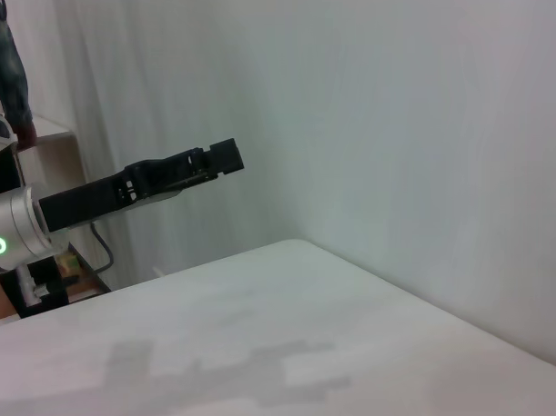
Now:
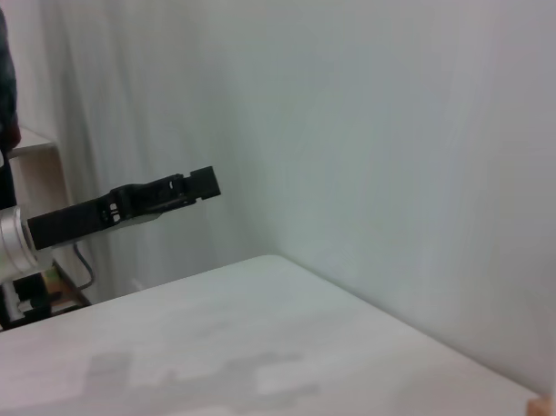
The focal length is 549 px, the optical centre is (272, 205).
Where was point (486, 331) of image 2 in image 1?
[531, 317]
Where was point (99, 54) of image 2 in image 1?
[114, 37]
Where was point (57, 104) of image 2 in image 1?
[73, 90]
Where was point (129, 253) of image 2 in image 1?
[148, 241]
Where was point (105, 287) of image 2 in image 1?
[125, 275]
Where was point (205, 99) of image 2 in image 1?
[223, 78]
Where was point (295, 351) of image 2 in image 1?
[323, 339]
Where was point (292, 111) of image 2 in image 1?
[316, 86]
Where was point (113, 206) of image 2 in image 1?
[129, 184]
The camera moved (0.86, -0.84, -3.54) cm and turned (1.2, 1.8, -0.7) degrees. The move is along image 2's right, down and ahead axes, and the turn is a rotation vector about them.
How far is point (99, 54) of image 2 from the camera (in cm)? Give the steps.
In image 1: (114, 37)
Lens distortion: small
Corrected for the turn = (114, 37) rotated by (-1.2, -1.8, 0.7) degrees = (98, 46)
Shift in y = 46 - 54 = -8 px, too small to triangulate
Estimated depth ≈ 130.6 cm
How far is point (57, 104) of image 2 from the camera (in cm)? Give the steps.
In image 1: (73, 90)
Lens distortion: small
Corrected for the turn = (73, 90) rotated by (-1.2, -1.8, 0.7) degrees = (56, 98)
Shift in y = 98 - 104 = -6 px, too small to triangulate
Estimated depth ≈ 170.9 cm
